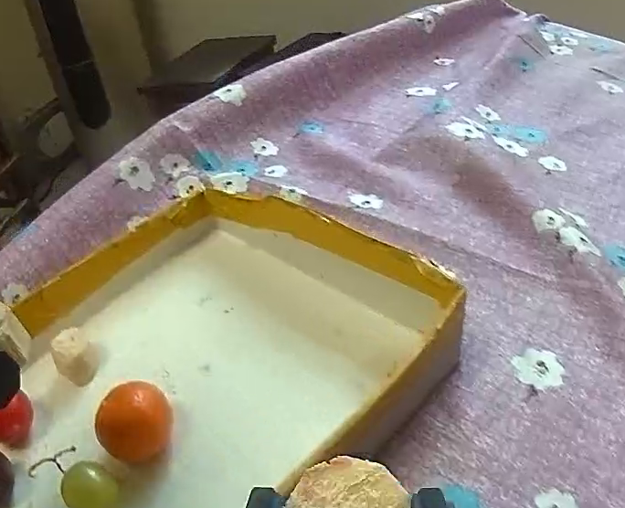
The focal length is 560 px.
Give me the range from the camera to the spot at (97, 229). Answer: It's roughly 356 mm from the lens.
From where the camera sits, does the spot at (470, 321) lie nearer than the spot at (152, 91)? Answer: Yes
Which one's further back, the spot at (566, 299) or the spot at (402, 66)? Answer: I think the spot at (402, 66).
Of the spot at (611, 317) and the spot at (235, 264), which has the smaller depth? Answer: The spot at (611, 317) is in front.
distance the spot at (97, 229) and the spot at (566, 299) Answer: Looks like 289 mm.
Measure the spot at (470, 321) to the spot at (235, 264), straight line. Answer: Somewhere around 138 mm.
